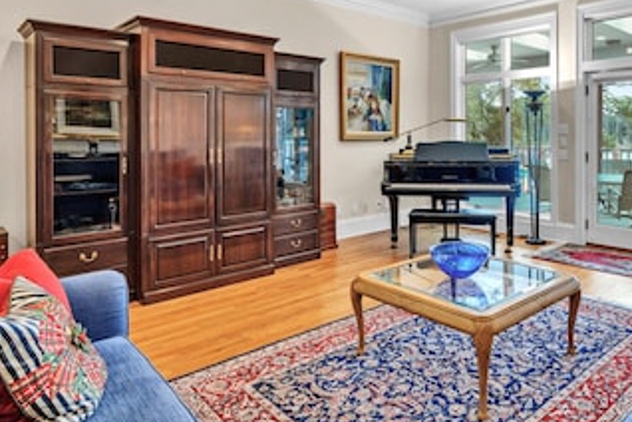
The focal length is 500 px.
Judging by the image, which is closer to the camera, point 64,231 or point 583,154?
point 64,231

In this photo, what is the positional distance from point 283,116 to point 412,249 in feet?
6.07

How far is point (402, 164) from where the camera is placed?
5409mm

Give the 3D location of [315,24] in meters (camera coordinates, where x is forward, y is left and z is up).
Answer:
(5.46, -0.02, 2.10)

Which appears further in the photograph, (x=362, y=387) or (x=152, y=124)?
(x=152, y=124)

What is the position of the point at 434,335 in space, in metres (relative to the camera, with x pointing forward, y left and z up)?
(3.04, -0.74, -0.73)

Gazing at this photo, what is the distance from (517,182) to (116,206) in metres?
3.69

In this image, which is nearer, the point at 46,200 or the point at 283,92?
the point at 46,200

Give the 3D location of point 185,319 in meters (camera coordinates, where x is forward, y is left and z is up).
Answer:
(3.73, 0.82, -0.70)

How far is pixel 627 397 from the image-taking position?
2.23 m

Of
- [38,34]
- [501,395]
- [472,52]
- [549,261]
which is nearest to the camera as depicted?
[501,395]

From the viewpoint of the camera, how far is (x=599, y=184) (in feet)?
16.4

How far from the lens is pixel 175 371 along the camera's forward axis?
2965 mm

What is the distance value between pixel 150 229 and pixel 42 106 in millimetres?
1120

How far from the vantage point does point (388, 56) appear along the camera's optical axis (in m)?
6.12

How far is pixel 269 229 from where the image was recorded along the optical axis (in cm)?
470

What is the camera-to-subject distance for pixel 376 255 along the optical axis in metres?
5.14

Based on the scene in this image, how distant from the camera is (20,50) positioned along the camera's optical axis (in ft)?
13.2

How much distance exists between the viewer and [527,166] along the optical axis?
18.3 feet

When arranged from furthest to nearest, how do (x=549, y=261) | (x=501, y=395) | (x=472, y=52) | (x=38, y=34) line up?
1. (x=472, y=52)
2. (x=549, y=261)
3. (x=38, y=34)
4. (x=501, y=395)

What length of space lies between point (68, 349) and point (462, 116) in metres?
5.62

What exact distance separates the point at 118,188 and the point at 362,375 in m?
2.47

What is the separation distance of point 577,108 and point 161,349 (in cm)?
449
